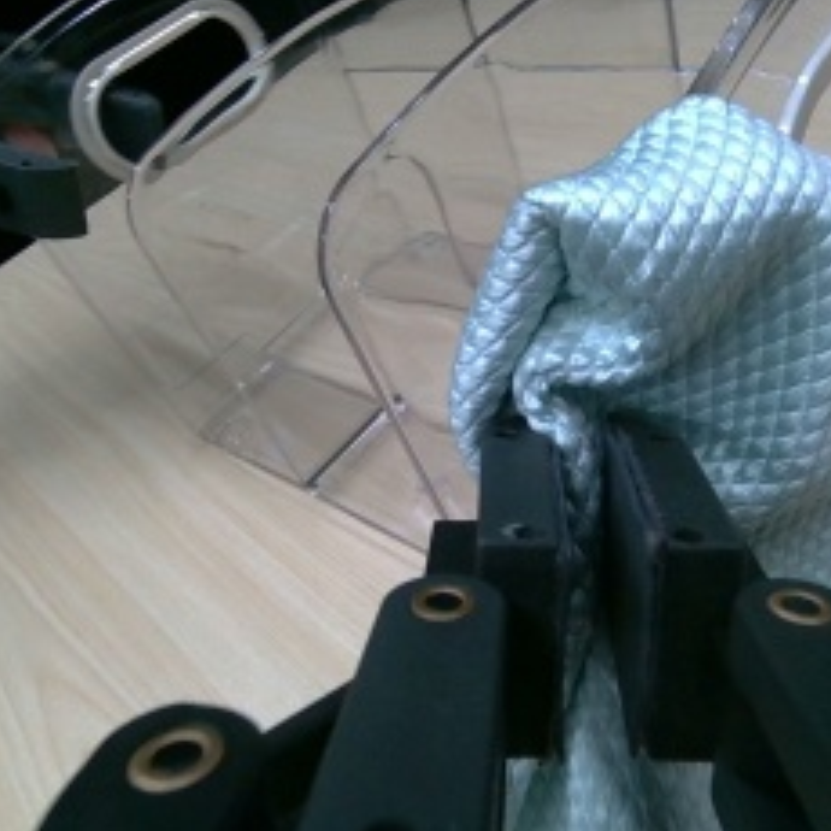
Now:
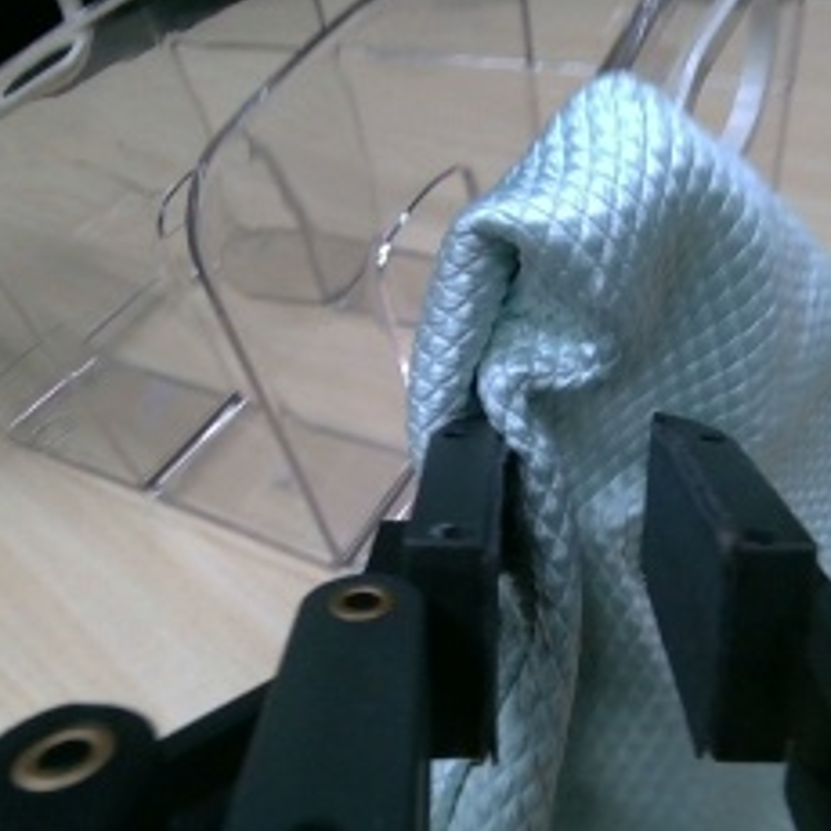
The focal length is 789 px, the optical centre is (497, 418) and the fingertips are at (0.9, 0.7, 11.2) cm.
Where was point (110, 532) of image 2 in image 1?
[275, 529]
